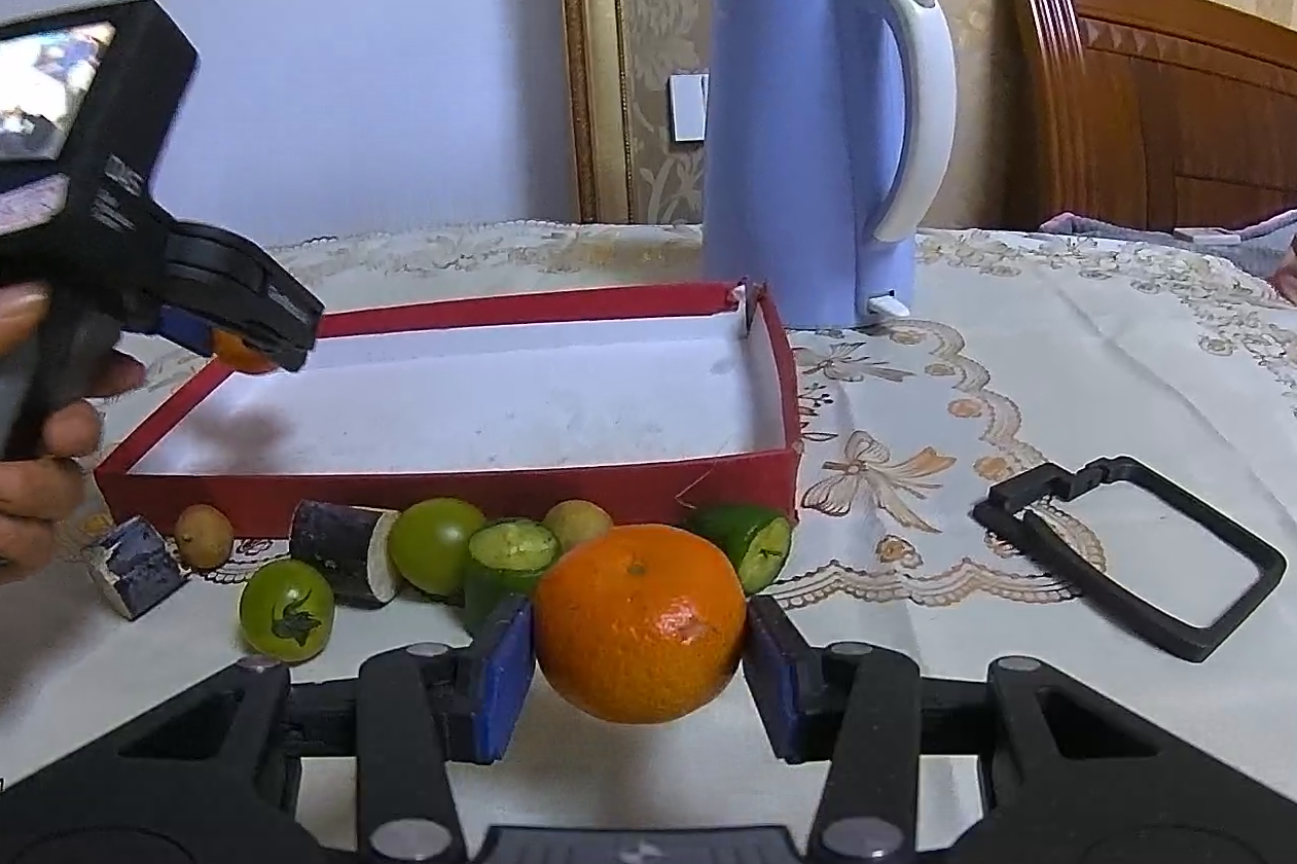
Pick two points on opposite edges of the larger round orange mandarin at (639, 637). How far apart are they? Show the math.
Physical size ≈ 3.7 cm
Edges: (639, 525), (639, 723)
Size in the image = 723 - 525 = 198 px
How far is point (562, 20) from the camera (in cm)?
96.6
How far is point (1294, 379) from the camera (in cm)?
37.5
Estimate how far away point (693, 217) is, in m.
1.020
